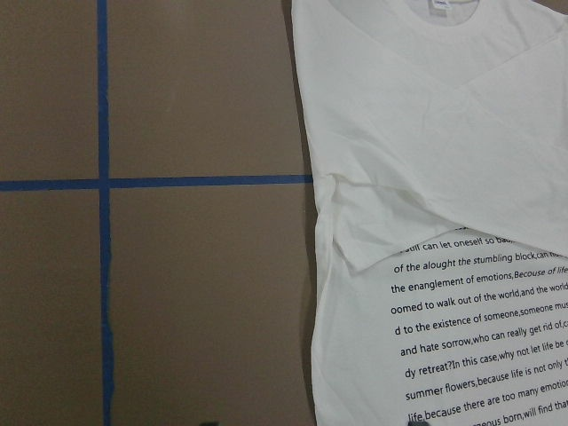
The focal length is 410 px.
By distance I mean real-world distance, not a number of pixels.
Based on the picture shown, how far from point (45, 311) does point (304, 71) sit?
0.377m

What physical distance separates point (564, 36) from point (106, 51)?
664mm

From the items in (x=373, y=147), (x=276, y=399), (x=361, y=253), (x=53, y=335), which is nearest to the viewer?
(x=53, y=335)

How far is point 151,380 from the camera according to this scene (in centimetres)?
38.1

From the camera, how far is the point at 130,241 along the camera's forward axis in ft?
1.324

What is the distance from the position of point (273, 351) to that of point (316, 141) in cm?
23.8

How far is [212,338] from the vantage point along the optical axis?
0.403m

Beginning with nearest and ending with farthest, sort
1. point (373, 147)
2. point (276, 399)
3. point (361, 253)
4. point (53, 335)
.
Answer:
1. point (53, 335)
2. point (276, 399)
3. point (361, 253)
4. point (373, 147)

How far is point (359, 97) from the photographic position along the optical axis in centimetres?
51.3

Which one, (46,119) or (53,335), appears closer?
(53,335)

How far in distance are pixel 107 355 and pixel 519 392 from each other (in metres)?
0.454

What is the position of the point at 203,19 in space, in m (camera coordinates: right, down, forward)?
(-0.094, -0.228, 0.481)

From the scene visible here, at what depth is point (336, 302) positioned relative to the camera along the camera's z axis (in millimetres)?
442

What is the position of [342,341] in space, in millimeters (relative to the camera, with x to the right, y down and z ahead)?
(61, 132, 434)

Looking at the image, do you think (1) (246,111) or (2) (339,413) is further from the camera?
(1) (246,111)

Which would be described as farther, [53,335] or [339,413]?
[339,413]

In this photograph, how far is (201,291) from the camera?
1.347ft

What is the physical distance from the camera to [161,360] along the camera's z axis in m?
0.387

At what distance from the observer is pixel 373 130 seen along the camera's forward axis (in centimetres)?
50.6

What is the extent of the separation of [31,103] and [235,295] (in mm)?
279

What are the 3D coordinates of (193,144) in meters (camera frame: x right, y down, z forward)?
(-0.097, -0.077, 0.444)

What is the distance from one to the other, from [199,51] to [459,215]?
0.366 m

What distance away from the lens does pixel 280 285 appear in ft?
1.422
